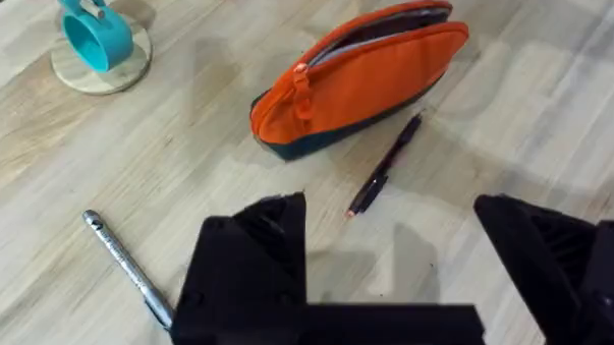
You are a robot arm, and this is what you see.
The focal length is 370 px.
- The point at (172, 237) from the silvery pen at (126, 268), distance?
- About 1.8 in apart.
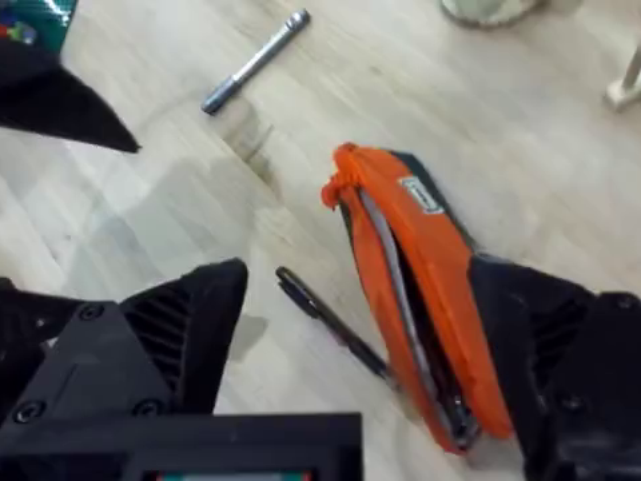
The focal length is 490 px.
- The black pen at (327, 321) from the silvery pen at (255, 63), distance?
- About 10.4 in apart.
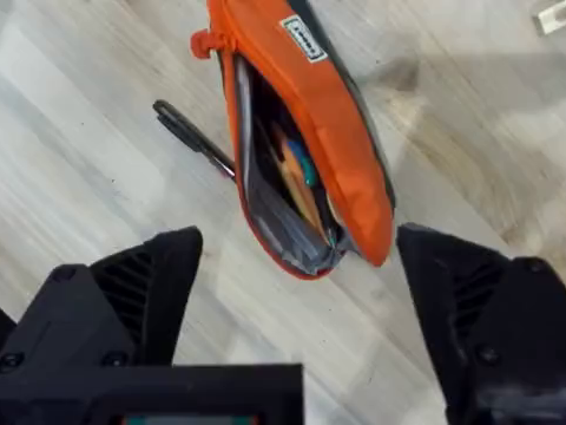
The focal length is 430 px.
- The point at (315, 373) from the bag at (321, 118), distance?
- About 10.8 in apart.
